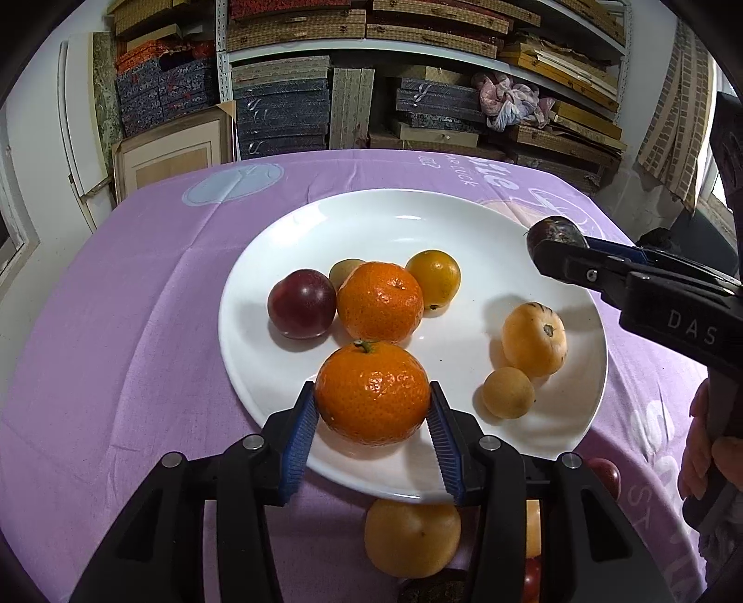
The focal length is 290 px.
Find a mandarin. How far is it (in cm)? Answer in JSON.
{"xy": [372, 392], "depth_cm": 9.5}
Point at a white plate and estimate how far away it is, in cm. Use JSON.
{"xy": [380, 225], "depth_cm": 25.0}
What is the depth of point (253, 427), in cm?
14.1
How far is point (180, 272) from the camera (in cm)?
22.4
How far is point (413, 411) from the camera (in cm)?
9.9
